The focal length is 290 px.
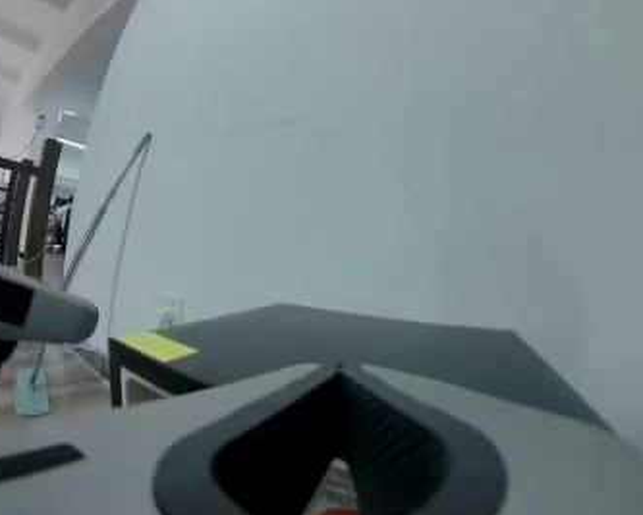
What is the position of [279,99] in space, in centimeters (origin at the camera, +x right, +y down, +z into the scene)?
(-11.1, -38.9, 65.3)

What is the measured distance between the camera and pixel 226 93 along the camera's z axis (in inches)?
29.27

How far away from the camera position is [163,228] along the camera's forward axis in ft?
2.725

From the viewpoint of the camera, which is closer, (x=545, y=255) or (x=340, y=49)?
(x=545, y=255)

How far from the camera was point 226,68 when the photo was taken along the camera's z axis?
754 millimetres

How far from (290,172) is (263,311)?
1.028ft

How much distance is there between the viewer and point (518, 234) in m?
0.410

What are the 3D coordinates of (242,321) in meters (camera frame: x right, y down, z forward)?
(-0.106, 0.086, 0.389)

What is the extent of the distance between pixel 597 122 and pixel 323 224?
549 mm

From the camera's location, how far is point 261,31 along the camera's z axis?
0.703 meters

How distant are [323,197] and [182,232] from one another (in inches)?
17.65

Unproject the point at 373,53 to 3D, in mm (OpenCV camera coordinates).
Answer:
(111, -451, 541)

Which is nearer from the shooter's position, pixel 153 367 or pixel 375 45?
pixel 153 367

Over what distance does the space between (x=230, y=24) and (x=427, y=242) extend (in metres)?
0.947

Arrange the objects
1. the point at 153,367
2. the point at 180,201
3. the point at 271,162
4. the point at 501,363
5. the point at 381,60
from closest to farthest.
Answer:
the point at 153,367
the point at 501,363
the point at 381,60
the point at 271,162
the point at 180,201

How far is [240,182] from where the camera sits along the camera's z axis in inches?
27.18

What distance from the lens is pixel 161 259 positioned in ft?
2.711

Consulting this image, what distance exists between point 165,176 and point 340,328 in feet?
2.530

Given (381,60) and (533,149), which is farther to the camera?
(381,60)

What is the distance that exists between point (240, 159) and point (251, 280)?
0.306 meters

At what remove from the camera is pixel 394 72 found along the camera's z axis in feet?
1.695

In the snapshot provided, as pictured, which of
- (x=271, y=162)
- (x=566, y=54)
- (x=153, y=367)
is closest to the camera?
(x=153, y=367)

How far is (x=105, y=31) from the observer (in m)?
1.538
